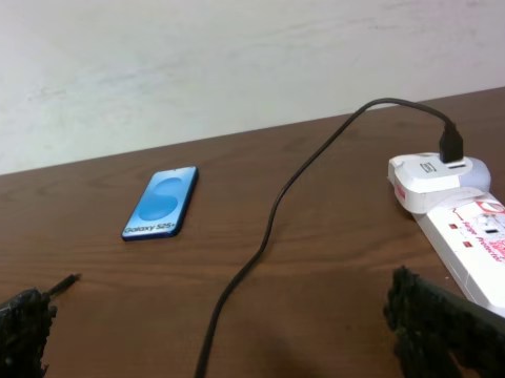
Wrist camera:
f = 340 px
[request] To push the white adapter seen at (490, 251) off the farther of the photo's left and right edges, which side of it do I poke, right or left? Answer in JSON.
[reply] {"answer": "right"}
[request] Which direction, left or right, would the white adapter travel in this view if relocated farther from the gripper on the same side? Answer in JSON.
[reply] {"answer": "right"}
[request] In a depth visualization where nearer surfaces are drawn brighter, which would appear darker, the white adapter or the phone? Answer in JSON.
[reply] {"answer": "the phone"}
[request] In a per-half count of items, which half's total, left or right, does the phone add to? Answer in JSON.
[reply] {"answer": "left"}
[request] If a depth cutoff kept only the closer of the white adapter and the phone, would the white adapter be cut out? Answer in JSON.
[reply] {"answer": "no"}
